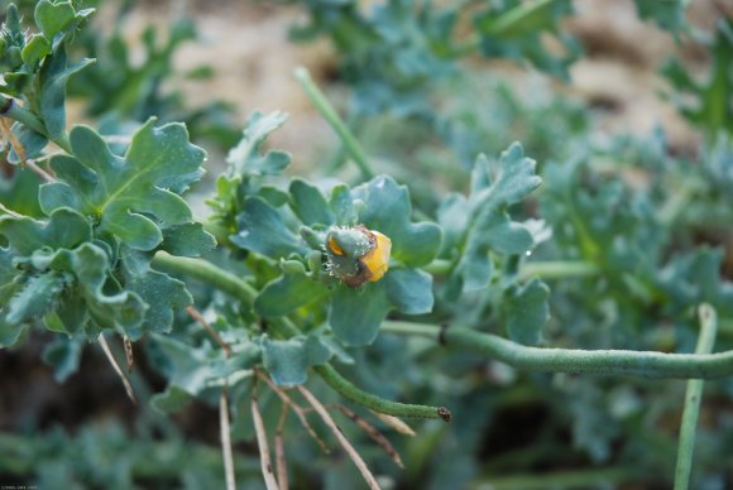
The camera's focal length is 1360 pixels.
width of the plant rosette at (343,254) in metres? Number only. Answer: 0.049
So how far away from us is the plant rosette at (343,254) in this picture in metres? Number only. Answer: 0.309
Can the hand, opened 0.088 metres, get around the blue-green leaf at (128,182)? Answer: yep
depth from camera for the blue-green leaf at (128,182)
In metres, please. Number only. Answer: 0.312
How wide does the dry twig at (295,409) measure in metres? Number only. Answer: 0.002
